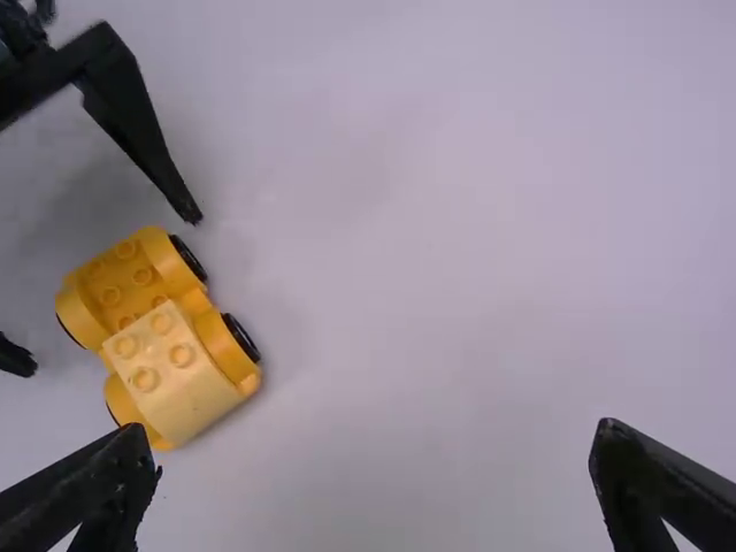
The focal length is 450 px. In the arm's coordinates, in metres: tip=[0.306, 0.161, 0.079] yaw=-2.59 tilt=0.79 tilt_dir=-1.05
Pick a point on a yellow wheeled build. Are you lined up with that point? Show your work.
Yellow wheeled build: pixel (179, 359)
Where the gripper would land if lowered straight down: (366, 443)
Gap right in the image ≈ -0.073 m
Gap up in the image ≈ 0.031 m
Image right, in the arm's axes = (cos(yaw), sin(yaw)) = (cos(-2.59), sin(-2.59)) = (-0.852, -0.524)
Image up, in the arm's axes = (-sin(yaw), cos(yaw)) = (0.524, -0.852)
Move = gap right * image right + gap up * image up = -0.073 * (-0.852, -0.524) + 0.031 * (0.524, -0.852) = (0.078, 0.012) m
New position = tip + move = (0.306, 0.161) + (0.078, 0.012) = (0.384, 0.173) m
Length of the move = sqrt(0.078^2 + 0.012^2) = 0.079 m
Lined up (within 0.02 m)? 0.079 >= 0.02, so no
